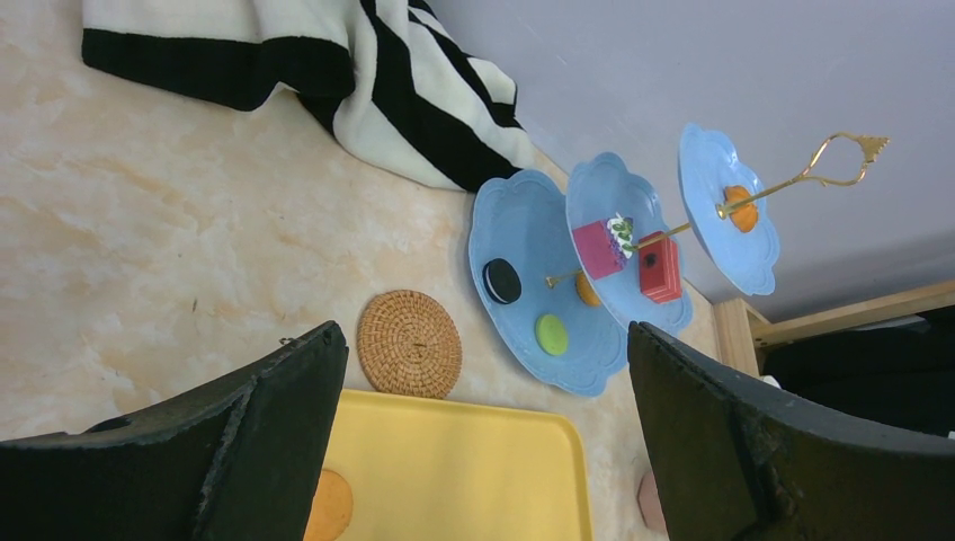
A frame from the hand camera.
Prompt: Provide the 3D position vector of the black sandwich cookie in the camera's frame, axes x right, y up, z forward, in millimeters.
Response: (17, -11, 484)

